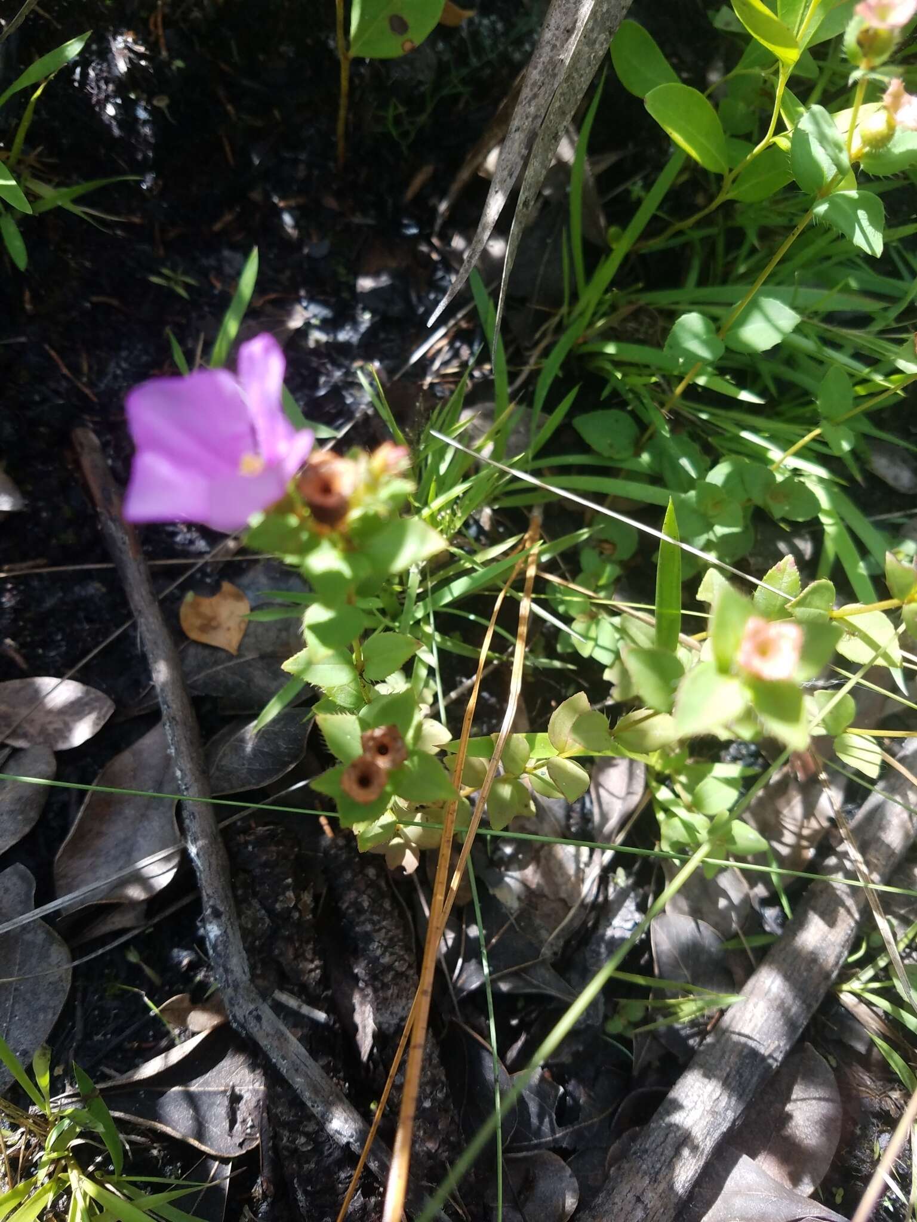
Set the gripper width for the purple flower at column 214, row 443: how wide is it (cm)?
Around 2.8 centimetres across.
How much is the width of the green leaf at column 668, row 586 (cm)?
That'd be about 0.4 centimetres.
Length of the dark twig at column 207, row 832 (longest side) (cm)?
About 18.4 centimetres, I think.
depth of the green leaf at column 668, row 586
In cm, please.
17.2 centimetres from the camera.
